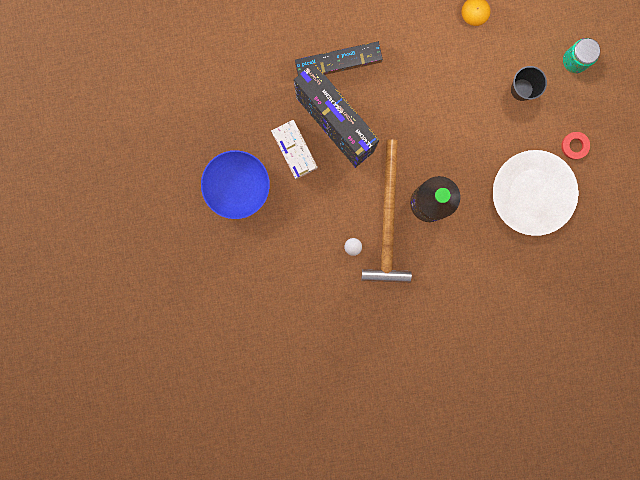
Range to the jar at 581,55?

8.9 ft

Quick one: depth of the box at 343,59?

9.2 ft

21 ft: is the ball at 353,246 farther than that from the camera? (yes/no)

no

How much distance separates the camera from the bowl at 235,184?

9.3 ft

Estimate the true distance between the jar at 581,55 and the bowl at 235,184.

2.7 ft

What's the distance from my viewpoint to the spot at 583,153?

9.2 ft

